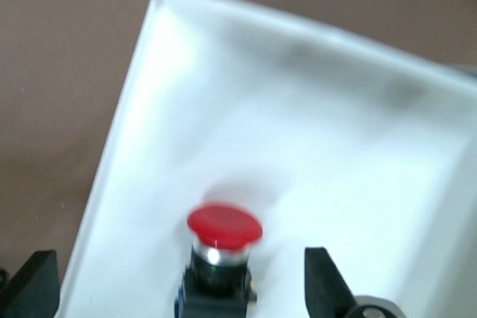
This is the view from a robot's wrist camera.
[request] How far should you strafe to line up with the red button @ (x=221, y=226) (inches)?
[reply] From here, 0.7 inches right.
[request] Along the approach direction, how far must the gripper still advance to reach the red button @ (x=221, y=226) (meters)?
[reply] About 0.039 meters.
